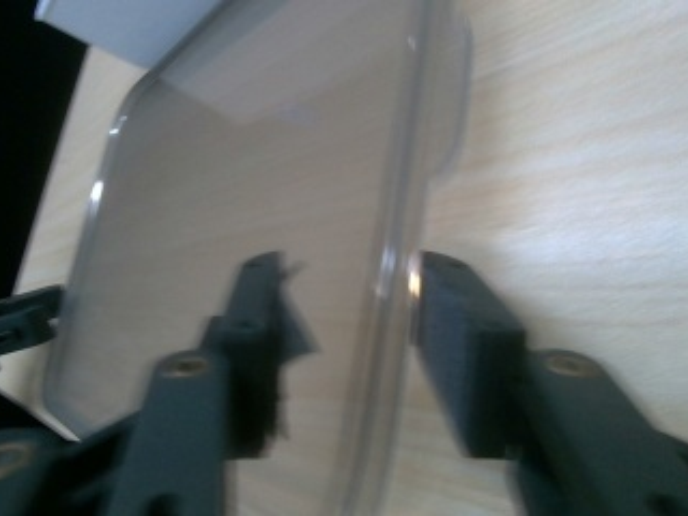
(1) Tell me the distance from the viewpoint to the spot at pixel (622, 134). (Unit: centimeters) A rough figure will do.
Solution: 10 cm.
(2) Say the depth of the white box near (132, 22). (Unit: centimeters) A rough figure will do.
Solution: 29 cm.
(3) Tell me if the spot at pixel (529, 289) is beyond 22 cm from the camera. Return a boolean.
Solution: False
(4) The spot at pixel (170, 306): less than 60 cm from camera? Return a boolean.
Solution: True
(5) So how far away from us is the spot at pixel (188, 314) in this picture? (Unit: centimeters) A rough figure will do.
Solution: 22 cm.
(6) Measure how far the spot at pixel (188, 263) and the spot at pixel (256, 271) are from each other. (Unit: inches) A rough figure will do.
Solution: 6 in.
